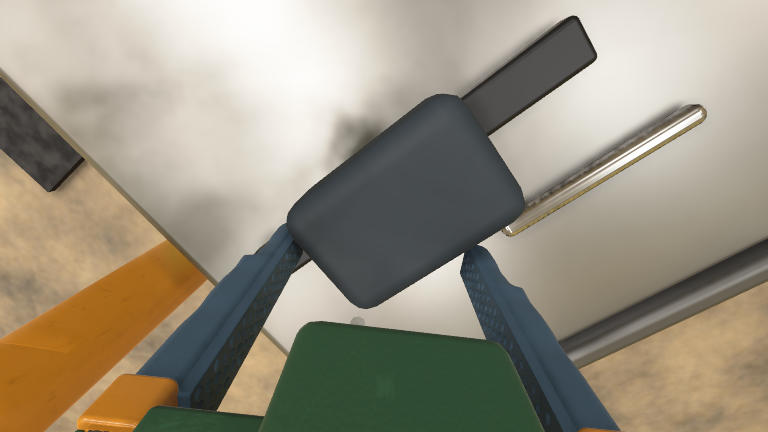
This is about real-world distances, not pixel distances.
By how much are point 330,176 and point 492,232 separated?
70 millimetres

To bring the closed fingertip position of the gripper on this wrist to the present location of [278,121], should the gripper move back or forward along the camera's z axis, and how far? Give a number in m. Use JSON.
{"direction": "forward", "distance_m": 0.060}

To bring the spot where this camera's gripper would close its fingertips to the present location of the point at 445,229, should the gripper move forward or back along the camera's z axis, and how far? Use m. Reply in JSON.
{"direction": "back", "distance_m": 0.037}

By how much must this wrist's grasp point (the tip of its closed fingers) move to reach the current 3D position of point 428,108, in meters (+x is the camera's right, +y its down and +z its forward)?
(0.016, -0.056, -0.048)

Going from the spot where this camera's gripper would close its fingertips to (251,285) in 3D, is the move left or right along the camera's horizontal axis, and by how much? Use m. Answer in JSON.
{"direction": "left", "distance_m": 0.044}

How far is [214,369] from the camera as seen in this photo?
8.0cm

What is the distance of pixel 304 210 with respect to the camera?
0.438ft

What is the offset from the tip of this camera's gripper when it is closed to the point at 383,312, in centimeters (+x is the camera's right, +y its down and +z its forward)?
(0.0, 6.4, 10.8)

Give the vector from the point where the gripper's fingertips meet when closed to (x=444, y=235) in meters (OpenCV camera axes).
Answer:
(0.024, -0.009, -0.036)

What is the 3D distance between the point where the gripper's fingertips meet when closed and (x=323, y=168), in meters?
0.096

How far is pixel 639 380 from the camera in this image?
1.237 metres

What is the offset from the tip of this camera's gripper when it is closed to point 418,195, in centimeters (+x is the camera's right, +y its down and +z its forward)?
(1.3, -2.5, -4.1)

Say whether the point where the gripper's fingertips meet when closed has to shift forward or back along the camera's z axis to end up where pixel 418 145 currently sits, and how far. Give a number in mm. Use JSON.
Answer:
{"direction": "back", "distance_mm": 48}

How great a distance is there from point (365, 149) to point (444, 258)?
5.5cm

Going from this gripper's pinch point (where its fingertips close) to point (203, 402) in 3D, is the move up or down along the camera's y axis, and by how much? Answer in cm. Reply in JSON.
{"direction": "down", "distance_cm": 2.6}

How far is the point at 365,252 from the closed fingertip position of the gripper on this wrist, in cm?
3.3

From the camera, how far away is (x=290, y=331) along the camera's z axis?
28.8 cm

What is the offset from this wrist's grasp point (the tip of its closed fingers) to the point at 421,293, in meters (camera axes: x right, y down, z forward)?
(0.031, 0.046, 0.100)

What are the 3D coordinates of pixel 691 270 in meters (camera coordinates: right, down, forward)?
(0.231, 0.041, 0.248)

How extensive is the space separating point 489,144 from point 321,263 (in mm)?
83
